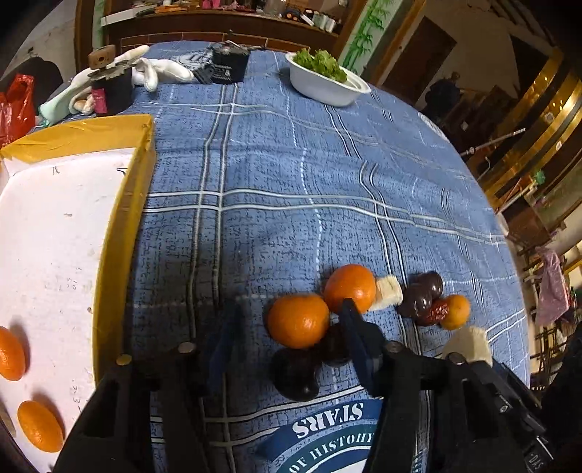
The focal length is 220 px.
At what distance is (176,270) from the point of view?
0.125 metres

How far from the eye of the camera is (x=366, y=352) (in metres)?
0.075

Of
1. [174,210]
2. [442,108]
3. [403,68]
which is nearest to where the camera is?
[174,210]

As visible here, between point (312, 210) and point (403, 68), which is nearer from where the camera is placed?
point (312, 210)

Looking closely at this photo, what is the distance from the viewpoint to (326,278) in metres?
0.153

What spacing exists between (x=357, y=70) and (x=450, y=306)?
131.4 cm

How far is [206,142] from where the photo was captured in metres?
0.182

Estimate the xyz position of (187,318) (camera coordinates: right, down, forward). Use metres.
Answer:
(-0.058, 0.042, 0.113)

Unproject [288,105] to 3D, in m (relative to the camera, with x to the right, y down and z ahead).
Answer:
(-0.002, -0.186, 0.257)

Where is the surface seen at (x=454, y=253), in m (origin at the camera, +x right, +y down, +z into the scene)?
(0.205, 0.011, 0.223)

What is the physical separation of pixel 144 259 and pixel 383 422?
14.7cm

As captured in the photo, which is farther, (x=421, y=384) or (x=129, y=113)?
(x=129, y=113)

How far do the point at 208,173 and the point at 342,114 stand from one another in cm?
24.6

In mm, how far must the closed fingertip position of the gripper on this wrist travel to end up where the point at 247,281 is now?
29

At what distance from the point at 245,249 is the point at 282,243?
2.6 cm

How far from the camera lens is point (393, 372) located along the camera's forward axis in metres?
0.062

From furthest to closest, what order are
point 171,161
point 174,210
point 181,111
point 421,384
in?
point 181,111, point 171,161, point 174,210, point 421,384

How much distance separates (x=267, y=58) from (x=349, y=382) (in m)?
0.527

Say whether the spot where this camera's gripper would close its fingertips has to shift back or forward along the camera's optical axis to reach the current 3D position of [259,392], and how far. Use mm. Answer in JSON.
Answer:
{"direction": "back", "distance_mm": 27}

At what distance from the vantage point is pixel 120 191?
9.4cm

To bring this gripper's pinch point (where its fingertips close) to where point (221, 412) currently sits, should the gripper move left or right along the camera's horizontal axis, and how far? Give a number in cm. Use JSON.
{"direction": "left", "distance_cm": 3.6}

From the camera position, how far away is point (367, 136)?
0.286 meters

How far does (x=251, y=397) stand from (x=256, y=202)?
13.1 centimetres

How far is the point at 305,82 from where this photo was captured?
0.269 metres

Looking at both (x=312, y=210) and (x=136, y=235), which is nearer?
(x=136, y=235)

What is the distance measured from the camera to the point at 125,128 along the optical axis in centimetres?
12.8

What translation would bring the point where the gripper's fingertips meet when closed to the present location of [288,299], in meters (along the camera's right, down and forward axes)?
(0.000, -0.006, -0.015)
